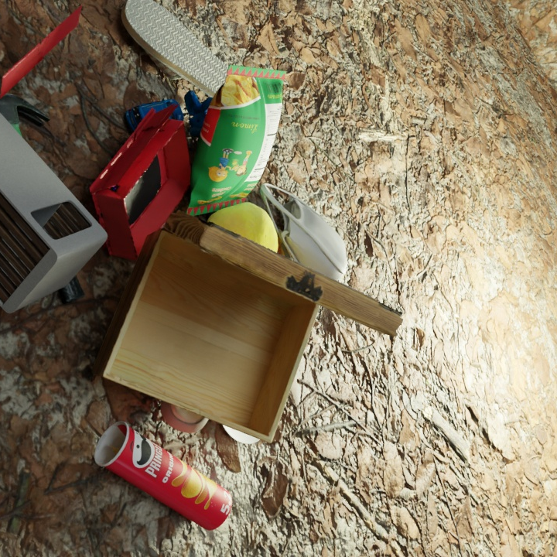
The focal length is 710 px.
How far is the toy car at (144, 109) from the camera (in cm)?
122.8
